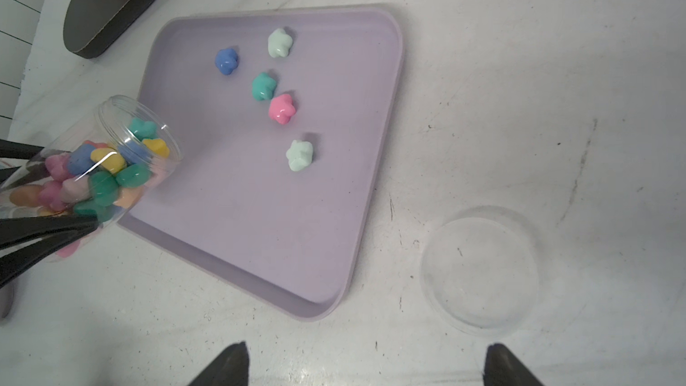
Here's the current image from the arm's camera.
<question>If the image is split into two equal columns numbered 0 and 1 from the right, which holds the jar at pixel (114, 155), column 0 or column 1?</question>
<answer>Column 1.</answer>
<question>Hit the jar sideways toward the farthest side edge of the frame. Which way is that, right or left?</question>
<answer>Right.</answer>
